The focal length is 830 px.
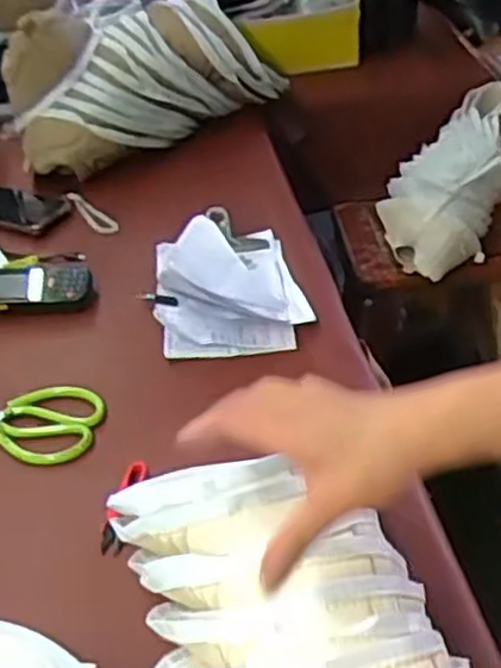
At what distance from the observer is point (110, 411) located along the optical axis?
2.882ft

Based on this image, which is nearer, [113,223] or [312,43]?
[113,223]

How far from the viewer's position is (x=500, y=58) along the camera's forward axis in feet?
4.869

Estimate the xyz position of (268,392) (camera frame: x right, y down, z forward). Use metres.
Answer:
(0.011, 0.037, 0.516)

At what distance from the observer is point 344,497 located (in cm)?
45.2

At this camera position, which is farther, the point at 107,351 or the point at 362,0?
the point at 362,0

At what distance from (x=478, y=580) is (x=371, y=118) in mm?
841

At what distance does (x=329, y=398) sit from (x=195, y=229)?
0.493 meters

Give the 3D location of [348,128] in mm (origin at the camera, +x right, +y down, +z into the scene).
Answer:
(165, -340, 1421)

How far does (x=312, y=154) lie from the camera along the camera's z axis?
56.18 inches

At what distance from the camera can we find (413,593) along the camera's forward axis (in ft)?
1.828

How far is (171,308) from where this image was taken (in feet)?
3.210

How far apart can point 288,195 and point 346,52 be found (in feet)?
1.376

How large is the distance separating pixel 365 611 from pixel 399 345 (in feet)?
4.406

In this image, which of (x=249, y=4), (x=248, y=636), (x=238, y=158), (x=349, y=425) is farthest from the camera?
(x=249, y=4)

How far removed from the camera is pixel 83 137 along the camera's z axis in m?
1.182

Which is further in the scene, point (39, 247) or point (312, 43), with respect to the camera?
point (312, 43)

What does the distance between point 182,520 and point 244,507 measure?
0.054 metres

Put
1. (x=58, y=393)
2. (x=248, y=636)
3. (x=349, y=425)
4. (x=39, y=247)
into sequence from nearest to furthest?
(x=349, y=425)
(x=248, y=636)
(x=58, y=393)
(x=39, y=247)

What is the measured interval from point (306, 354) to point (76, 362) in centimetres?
25.1

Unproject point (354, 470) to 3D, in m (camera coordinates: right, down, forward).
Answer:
(0.057, 0.075, 0.448)

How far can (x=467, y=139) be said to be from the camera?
130.2cm

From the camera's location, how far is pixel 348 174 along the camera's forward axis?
146.4 cm
